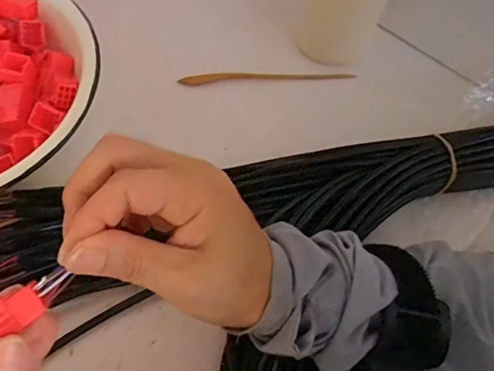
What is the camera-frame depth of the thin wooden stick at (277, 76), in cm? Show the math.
Edges: (177, 81), (351, 74)
Physical span across the view ≈ 15.0 cm
Apparent span = √((351 - 177)² + (81 - 74)²) = 174 px
Focal length ≈ 470 px
Depth = focal length × physical span / apparent span = 470 × 15.0 / 174 = 40.5 cm
